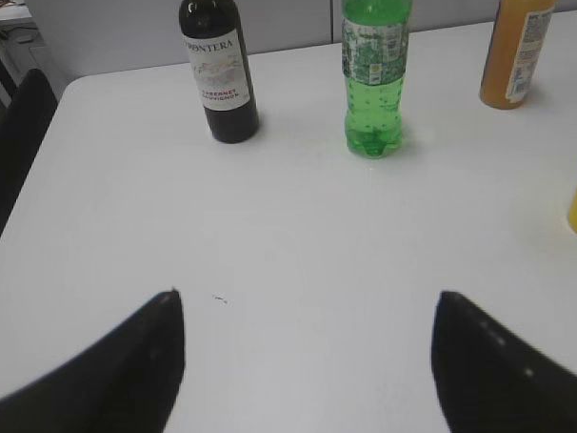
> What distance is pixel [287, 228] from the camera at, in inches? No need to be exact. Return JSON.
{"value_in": 18}
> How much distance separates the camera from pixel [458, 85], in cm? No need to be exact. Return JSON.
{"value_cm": 61}
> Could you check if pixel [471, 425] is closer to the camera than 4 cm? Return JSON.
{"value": false}
